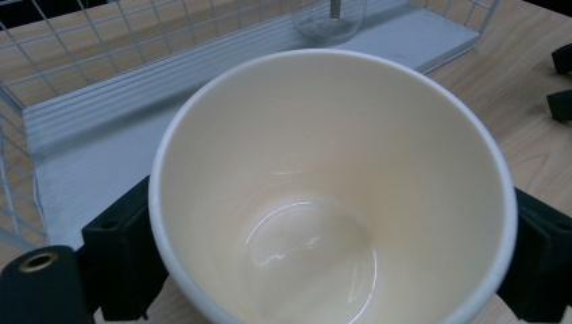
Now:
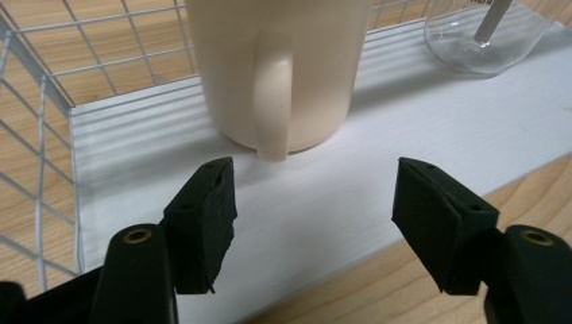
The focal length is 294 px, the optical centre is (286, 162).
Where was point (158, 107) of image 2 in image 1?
[91, 98]
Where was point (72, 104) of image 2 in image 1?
[22, 106]
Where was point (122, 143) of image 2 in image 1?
[64, 125]
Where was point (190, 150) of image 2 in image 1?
[116, 121]
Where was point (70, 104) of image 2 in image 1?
[21, 106]
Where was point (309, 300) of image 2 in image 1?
hidden
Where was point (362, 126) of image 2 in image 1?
hidden
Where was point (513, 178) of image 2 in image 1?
hidden
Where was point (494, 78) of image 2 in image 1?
[347, 43]
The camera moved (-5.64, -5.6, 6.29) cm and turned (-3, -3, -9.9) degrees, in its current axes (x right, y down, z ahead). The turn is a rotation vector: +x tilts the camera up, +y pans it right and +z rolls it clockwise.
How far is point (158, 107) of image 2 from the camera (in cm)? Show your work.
In image 1: (91, 98)
Lens distortion: small
Without the rotation = (91, 98) rotated by (3, 3, 9.9) degrees = (124, 53)
Disparity in y = 53 - 107 = -54 px
Pixels from centre = 53 - 162 = -109 px
Depth = (focal length × move down - pixels from centre × move ahead) / disparity = (294 × (-5.6) - (-109) × 6.29) / (-54) = (-1646.4 - (-685.61)) / (-54) = -960.79 / (-54) = 17.8 cm
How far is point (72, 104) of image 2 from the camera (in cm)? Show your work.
In image 1: (22, 106)
Lens distortion: small
Without the rotation = (22, 106) rotated by (3, 3, 9.9) degrees = (59, 50)
Disparity in y = 50 - 104 = -54 px
Pixels from centre = 50 - 162 = -112 px
Depth = (focal length × move down - pixels from centre × move ahead) / disparity = (294 × (-5.6) - (-112) × 6.29) / (-54) = (-1646.4 - (-704.48)) / (-54) = -941.92 / (-54) = 17.4 cm
